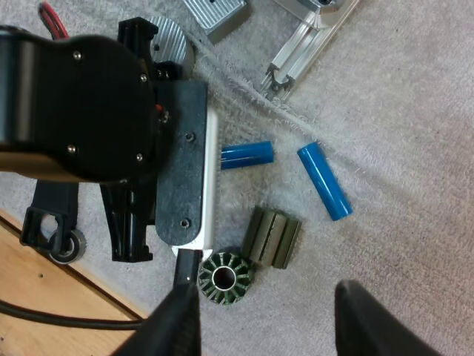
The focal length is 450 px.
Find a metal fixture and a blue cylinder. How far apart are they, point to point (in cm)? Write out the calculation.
Metal fixture: pixel (226, 274), depth: about 34.6 cm
Blue cylinder: pixel (312, 155), depth: about 36.1 cm
Difference in the image plane: about 11.5 cm
Depth difference = 36.1 - 34.6 = 1.5 cm
Distance = sqrt(difference in the image plane^2 + depth difference^2) = sqrt(11.5^2 + 1.5^2) = 11.6 cm
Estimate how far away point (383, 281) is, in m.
0.366
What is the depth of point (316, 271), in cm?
37.3
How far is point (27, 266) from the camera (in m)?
0.403
